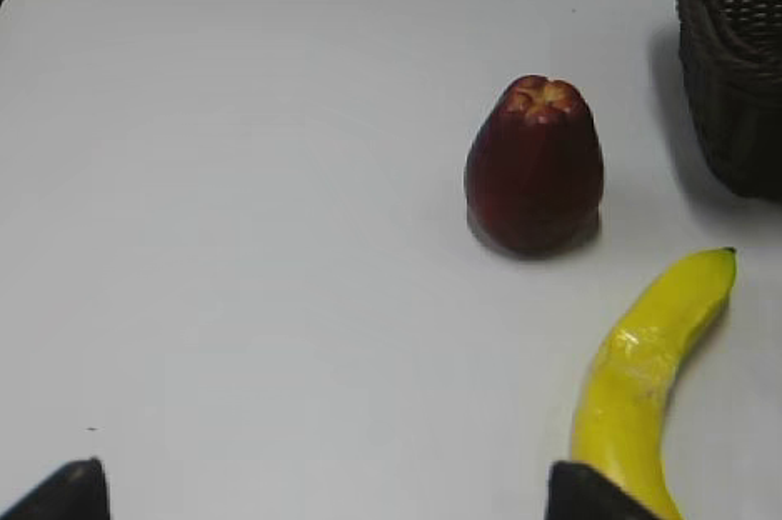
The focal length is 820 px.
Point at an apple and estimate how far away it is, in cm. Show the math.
Pixel: (532, 172)
Opposite edges: (534, 75), (534, 252)
Size in the image = 252 − 75 = 177 px
Actual size ≈ 9.1 cm
Distance from the camera = focal length × actual size ÷ size in the image = 820 × 9.1 ÷ 177 = 42.2 cm
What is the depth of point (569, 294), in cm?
43.2
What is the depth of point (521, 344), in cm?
41.3
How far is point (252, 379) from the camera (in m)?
0.410
